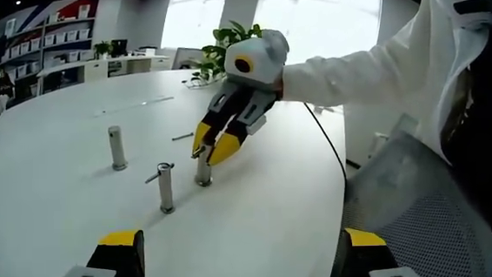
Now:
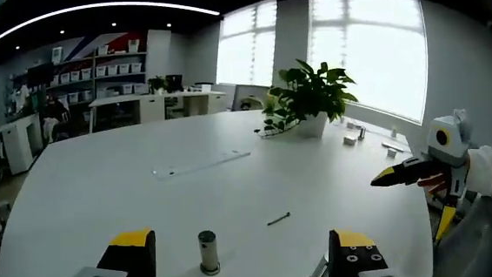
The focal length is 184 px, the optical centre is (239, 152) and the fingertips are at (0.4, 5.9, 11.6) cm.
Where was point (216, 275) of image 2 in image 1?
[123, 170]
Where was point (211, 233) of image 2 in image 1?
[118, 127]
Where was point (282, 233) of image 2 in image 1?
[183, 145]
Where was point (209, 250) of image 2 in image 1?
[116, 139]
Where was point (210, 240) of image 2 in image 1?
[116, 132]
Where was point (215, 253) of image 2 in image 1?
[120, 144]
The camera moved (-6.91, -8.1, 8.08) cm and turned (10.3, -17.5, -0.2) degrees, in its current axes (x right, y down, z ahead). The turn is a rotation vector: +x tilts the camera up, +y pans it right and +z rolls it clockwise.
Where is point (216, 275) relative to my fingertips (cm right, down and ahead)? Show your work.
In image 1: (123, 170)
Lens distortion: too large to triangulate
Estimated depth ≈ 19.4 cm
Right of the camera ≈ -2.9 cm
Down from the camera ≈ 15.5 cm
Offset = (right, down, depth) - fingertips = (-2.9, 15.5, 19.4) - (0.4, 5.9, 11.6) = (-3.3, 9.6, 7.8) cm
Between the fingers? no
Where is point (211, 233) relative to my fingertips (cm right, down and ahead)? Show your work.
In image 1: (118, 127)
Lens distortion: too large to triangulate
Estimated depth ≈ 18.7 cm
Right of the camera ≈ -3.0 cm
Down from the camera ≈ 8.9 cm
Offset = (right, down, depth) - fingertips = (-3.0, 8.9, 18.7) - (0.4, 5.9, 11.6) = (-3.4, 3.0, 7.1) cm
Between the fingers? no
